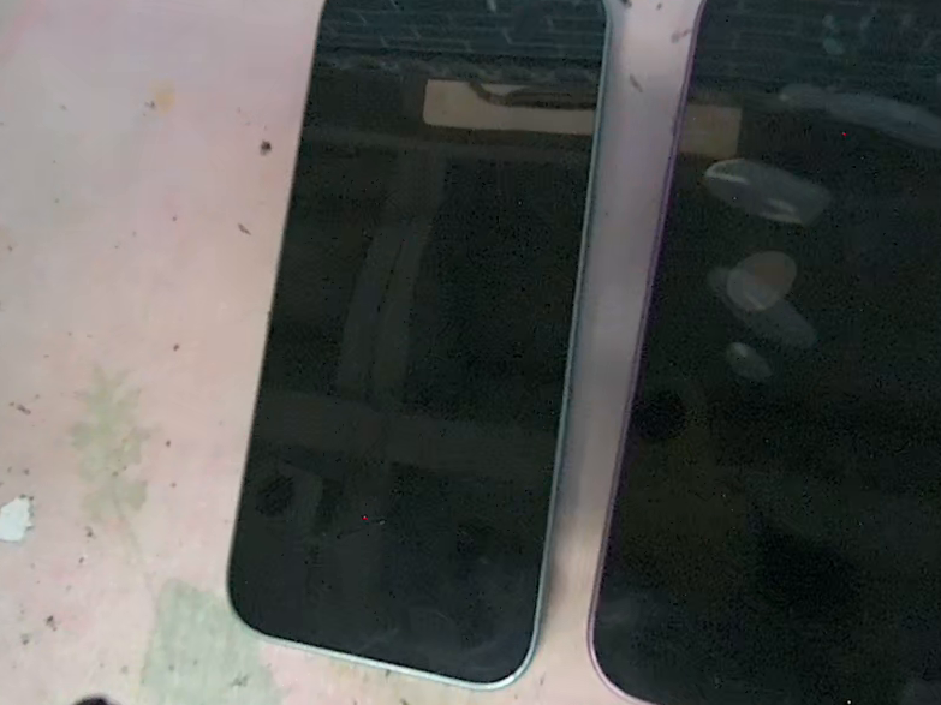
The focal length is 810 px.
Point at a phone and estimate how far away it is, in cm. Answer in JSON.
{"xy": [408, 419], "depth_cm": 17.9}
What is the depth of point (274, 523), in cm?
18.1
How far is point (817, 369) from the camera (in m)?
0.16
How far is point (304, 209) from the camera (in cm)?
19.2
